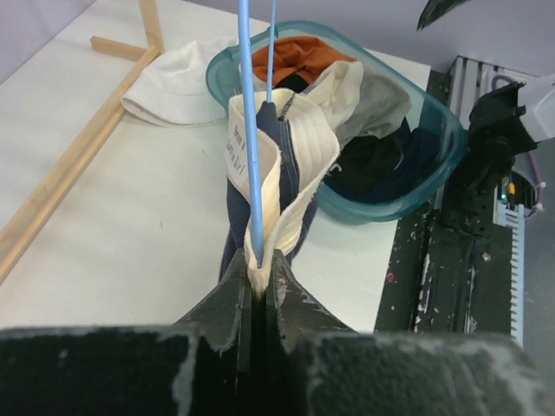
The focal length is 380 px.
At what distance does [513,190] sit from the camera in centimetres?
58.6

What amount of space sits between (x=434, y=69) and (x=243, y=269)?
2.696ft

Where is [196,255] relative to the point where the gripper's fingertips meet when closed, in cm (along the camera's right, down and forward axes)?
(-10.1, 4.3, 34.3)

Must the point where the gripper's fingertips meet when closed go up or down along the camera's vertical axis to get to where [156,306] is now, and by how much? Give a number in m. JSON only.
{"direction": "down", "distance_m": 0.101}

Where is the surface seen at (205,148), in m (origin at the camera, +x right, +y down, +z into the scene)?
(-0.115, -0.094, 0.588)

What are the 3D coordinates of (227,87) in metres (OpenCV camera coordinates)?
(-0.078, -0.186, 0.578)

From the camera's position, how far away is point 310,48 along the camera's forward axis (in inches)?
22.11

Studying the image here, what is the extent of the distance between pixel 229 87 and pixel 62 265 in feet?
1.145

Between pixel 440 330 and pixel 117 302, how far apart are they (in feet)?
1.301

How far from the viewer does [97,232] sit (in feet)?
1.635

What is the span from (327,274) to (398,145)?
0.201 meters

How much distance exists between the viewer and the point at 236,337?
0.069 metres

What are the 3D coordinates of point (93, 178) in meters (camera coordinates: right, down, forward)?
(-0.273, -0.044, 0.544)

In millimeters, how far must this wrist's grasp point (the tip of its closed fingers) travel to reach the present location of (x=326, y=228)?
386

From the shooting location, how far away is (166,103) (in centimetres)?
60.0

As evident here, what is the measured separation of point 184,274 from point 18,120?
0.394 metres

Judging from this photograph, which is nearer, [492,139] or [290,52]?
[492,139]

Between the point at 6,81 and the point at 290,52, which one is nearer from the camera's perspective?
the point at 290,52

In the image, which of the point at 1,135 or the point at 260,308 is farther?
the point at 1,135

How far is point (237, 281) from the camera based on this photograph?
0.344 feet

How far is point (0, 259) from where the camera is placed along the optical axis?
0.444 meters

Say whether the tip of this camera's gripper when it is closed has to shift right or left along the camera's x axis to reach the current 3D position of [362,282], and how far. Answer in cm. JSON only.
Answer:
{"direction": "right", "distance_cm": 11.7}

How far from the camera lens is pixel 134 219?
0.513 meters

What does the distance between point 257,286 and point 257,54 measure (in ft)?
1.710

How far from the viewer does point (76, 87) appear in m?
0.641

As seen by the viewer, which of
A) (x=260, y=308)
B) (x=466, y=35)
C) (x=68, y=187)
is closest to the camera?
(x=260, y=308)

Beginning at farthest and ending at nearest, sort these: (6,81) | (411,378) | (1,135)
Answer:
(6,81), (1,135), (411,378)
